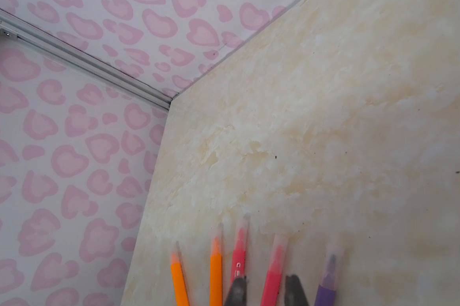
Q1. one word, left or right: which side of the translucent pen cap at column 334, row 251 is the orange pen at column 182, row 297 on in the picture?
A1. left

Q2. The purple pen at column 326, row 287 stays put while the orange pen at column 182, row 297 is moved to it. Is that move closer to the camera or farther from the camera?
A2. closer

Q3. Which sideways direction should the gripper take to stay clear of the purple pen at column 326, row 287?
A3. left

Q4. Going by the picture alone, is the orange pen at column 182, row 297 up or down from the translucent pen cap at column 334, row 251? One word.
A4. down

